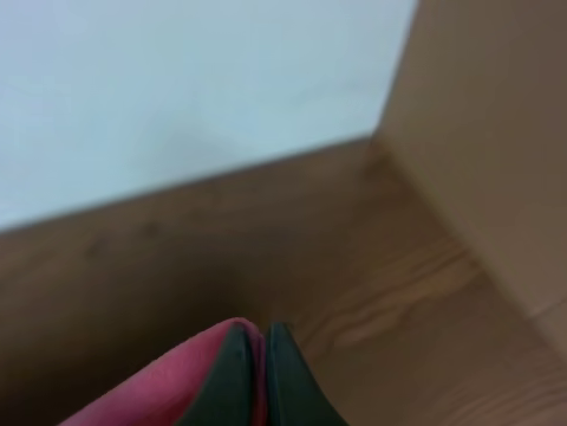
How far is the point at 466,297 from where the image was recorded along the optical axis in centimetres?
56.1

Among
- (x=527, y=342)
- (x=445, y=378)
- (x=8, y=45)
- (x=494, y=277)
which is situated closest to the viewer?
(x=8, y=45)

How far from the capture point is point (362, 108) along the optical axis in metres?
0.695

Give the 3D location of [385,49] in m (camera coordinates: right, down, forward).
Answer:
(0.160, -0.259, 0.616)

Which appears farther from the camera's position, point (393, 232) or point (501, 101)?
point (393, 232)

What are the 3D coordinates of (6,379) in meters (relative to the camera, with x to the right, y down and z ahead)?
(-0.335, 0.201, 0.437)

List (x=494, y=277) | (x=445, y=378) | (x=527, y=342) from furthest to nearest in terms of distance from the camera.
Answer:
(x=494, y=277), (x=527, y=342), (x=445, y=378)

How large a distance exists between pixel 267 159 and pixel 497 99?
35.9cm

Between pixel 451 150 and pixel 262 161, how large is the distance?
12.05 inches

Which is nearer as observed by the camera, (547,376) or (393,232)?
(547,376)

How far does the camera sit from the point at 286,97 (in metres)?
0.604

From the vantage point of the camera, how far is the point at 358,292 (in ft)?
1.807

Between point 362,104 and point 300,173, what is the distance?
0.535ft

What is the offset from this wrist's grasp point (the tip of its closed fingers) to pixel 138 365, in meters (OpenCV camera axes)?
(-0.173, 0.154, 0.368)

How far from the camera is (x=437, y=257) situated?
1.966 ft

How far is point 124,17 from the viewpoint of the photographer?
418 millimetres

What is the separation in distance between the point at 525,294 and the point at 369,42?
0.425 metres

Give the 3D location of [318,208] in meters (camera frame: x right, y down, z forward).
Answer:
(0.056, -0.007, 0.638)

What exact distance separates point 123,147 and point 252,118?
0.201 m

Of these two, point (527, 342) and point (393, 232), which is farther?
point (393, 232)

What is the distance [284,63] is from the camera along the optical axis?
55.5 centimetres

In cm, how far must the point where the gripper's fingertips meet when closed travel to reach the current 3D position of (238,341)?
1.6

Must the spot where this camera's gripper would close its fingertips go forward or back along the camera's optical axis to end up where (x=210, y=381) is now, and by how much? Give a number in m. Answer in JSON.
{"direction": "back", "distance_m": 0.030}

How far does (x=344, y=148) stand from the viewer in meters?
0.733

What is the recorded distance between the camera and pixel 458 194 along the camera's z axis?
610mm

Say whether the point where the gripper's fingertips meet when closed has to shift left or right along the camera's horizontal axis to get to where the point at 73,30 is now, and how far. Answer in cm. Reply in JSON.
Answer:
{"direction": "left", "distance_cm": 22.5}

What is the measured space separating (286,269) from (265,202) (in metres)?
0.128
